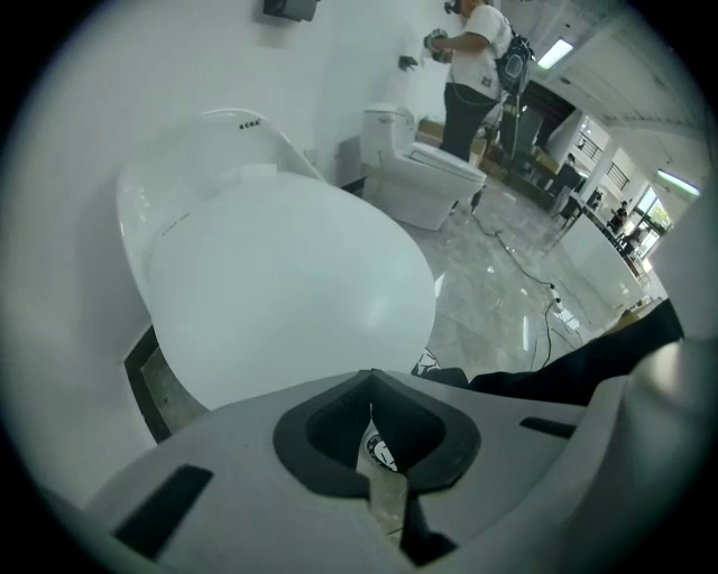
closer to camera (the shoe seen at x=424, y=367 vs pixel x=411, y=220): the shoe seen at x=424, y=367
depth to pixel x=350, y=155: 38.3 in
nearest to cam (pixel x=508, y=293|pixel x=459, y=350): pixel x=459, y=350
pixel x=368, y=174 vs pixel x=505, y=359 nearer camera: pixel x=505, y=359
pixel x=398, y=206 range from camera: 39.5 in
